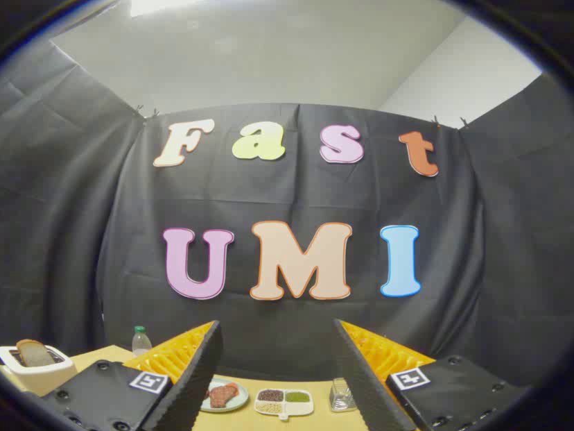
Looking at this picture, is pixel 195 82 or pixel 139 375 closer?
pixel 139 375

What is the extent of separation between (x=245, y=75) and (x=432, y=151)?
1.800 meters

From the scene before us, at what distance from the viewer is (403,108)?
66.30 inches

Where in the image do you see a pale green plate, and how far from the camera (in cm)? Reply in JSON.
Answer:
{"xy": [240, 402], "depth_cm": 38.3}

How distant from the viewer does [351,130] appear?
89.9 centimetres

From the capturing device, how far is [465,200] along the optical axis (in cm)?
75.4

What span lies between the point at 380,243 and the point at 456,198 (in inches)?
17.82

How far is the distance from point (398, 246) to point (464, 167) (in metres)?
0.595

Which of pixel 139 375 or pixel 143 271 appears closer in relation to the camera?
pixel 139 375

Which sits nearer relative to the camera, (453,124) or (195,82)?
(453,124)

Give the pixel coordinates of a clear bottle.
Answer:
(141, 341)

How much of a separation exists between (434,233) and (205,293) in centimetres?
88.3

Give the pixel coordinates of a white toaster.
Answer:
[35,366]

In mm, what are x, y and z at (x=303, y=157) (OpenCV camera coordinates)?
(65, -255, 849)

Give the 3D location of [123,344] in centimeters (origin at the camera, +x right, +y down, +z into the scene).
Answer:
(-66.9, 58.0, 59.3)

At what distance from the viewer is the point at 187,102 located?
1961 millimetres

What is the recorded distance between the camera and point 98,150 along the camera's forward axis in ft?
2.315

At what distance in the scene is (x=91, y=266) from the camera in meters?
0.644

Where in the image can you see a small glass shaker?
(342, 395)

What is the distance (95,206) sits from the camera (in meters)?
0.698

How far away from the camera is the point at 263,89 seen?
1931 millimetres
